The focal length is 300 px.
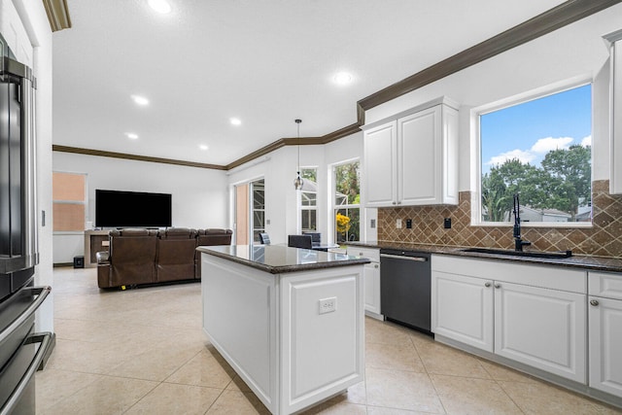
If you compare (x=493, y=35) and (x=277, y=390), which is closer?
(x=277, y=390)

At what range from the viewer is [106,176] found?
24.1 feet

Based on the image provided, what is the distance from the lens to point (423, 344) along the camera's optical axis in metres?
2.67

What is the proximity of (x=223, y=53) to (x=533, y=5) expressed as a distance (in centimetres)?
273

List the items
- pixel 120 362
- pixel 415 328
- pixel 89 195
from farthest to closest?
pixel 89 195 > pixel 415 328 > pixel 120 362

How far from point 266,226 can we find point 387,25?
488cm

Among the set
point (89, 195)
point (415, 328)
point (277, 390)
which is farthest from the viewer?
point (89, 195)

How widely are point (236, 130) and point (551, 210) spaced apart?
16.0ft

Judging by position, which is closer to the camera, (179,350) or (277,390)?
(277,390)

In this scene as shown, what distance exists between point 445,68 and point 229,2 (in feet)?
7.30

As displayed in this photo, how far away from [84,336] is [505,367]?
12.0 ft

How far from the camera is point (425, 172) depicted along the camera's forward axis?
10.1ft

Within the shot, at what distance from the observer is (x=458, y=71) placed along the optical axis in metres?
3.10

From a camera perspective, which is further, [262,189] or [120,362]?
[262,189]

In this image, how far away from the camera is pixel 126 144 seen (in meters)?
6.64

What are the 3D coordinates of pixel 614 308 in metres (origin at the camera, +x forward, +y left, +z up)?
(1.73, -1.76, -0.59)

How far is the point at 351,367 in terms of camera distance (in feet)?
6.05

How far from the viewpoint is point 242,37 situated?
2.76 m

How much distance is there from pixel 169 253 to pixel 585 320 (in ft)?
16.3

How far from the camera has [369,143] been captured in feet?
12.1

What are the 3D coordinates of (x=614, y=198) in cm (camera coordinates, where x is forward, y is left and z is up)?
(212, -216, 6)

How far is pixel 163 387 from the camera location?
1.98 meters

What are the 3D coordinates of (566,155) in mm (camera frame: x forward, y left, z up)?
(2459, -2108, 426)
